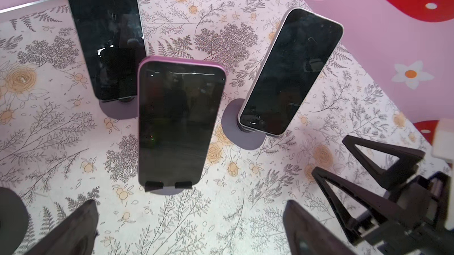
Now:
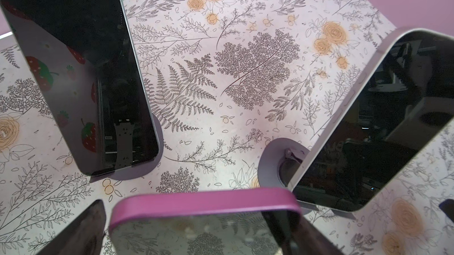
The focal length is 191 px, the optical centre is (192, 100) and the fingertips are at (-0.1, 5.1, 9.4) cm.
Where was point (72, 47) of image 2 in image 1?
[93, 14]
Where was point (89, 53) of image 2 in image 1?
[105, 20]
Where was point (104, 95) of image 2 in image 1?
[113, 52]
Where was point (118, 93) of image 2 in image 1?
[124, 51]
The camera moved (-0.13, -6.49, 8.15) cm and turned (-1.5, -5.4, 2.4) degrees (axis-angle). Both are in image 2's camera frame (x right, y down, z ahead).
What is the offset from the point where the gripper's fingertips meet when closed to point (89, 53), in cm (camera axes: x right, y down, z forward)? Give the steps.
Match in image 1: (105, 20)
Lens distortion: small, but non-square pixels can throw off triangulation
Depth by eye ≈ 13.5 cm
Right of the camera = (x - centre x) × depth / focal length = (89 - 192) × 13.5 / 191 = -7.3 cm
Down from the camera = (y - centre y) × depth / focal length = (53 - 100) × 13.5 / 191 = -3.3 cm
From the fingertips = (right, down, depth) - fingertips = (-7.3, -3.3, 13.5) - (-0.1, 5.1, 9.4) = (-7.2, -8.4, 4.1) cm
Between the fingers? no
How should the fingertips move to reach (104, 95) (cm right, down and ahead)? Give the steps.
Match in image 1: (113, 52)
Lens distortion: small, but non-square pixels can throw off triangulation
Depth by eye ≈ 14.7 cm
Right of the camera = (x - centre x) × depth / focal length = (104 - 192) × 14.7 / 191 = -6.8 cm
Down from the camera = (y - centre y) × depth / focal length = (95 - 100) × 14.7 / 191 = -0.4 cm
From the fingertips = (right, down, depth) - fingertips = (-6.8, -0.4, 14.7) - (-0.1, 5.1, 9.4) = (-6.7, -5.5, 5.3) cm
Between the fingers? no
